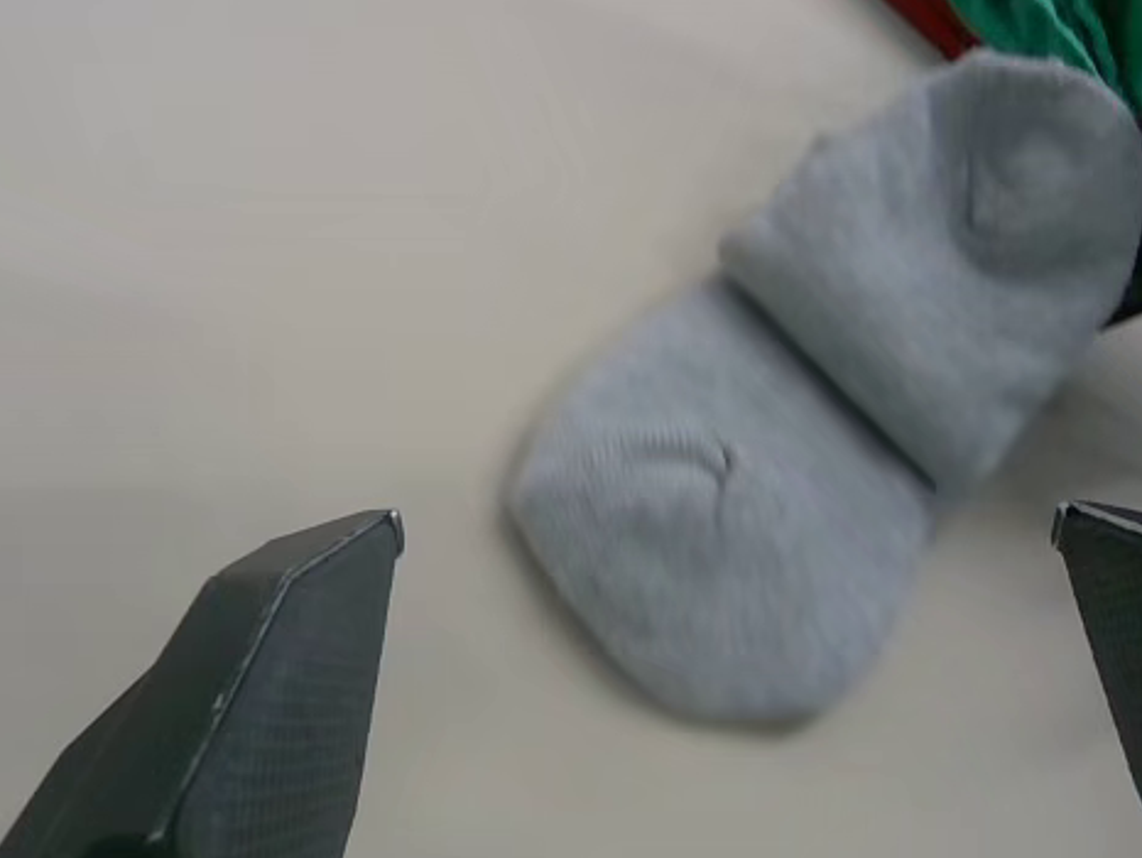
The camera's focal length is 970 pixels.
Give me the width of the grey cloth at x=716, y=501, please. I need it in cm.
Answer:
Around 7.3 cm across.
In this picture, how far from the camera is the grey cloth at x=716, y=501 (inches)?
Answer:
It's about 6.9 in away.
